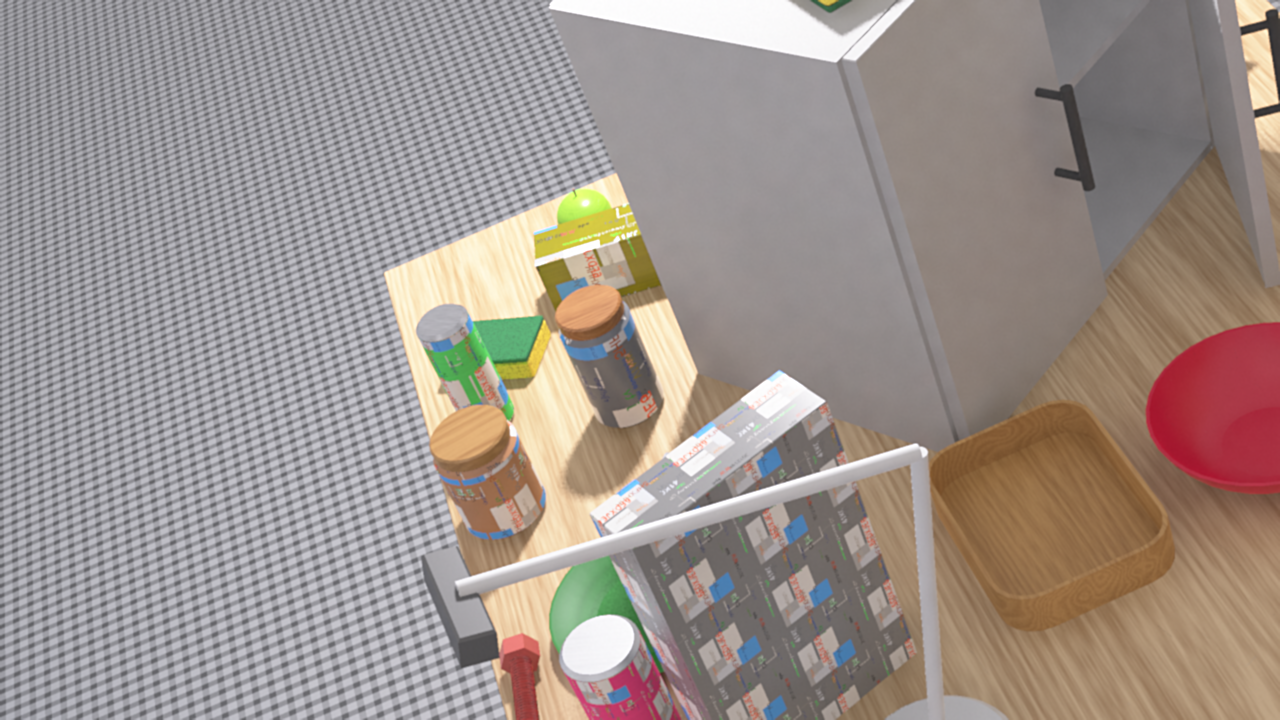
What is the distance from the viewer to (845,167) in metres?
1.65

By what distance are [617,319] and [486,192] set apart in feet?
5.86

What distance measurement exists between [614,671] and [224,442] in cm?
189.3

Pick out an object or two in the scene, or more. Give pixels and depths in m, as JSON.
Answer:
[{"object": "bolt", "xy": [521, 672], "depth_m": 1.774}, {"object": "can", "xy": [461, 359], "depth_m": 1.990}]

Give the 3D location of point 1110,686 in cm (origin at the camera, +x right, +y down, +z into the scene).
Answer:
(35.6, 24.7, 160.0)

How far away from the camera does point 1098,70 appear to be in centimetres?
205.5

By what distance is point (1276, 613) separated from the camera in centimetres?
160.1

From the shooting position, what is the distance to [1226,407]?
1.76 metres

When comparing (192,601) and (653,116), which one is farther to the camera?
(192,601)

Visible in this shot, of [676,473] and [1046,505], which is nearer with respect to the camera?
[676,473]

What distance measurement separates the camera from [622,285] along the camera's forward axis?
84.27 inches

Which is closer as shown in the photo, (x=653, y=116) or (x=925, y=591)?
(x=925, y=591)

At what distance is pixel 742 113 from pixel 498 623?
506mm

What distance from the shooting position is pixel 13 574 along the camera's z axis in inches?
130.06

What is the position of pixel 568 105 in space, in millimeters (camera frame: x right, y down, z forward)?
(-129, -458, 3803)

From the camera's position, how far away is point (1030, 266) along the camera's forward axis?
71.20 inches

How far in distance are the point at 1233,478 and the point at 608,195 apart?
826 millimetres

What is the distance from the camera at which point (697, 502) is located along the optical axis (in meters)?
1.48
